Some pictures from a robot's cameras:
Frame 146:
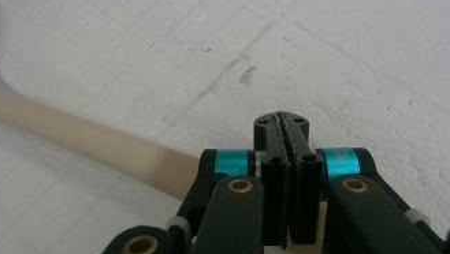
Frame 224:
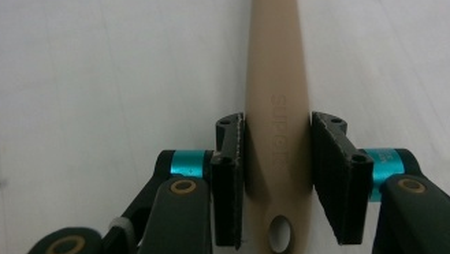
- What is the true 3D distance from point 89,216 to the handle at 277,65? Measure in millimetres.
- 83 millimeters
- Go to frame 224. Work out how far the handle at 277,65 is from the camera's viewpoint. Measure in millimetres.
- 97 millimeters
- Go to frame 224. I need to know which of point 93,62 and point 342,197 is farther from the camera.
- point 93,62
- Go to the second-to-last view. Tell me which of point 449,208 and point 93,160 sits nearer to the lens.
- point 449,208
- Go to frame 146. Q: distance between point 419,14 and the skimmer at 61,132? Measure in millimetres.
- 179 millimeters
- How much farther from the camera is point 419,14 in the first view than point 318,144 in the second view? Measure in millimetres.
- 56 millimeters
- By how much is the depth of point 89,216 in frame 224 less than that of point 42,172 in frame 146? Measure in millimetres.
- 23 millimeters
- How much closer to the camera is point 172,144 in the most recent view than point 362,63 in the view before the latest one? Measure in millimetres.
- 21 millimeters
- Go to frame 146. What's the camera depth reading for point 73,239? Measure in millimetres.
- 117 millimeters
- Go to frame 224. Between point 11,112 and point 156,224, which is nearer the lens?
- point 156,224
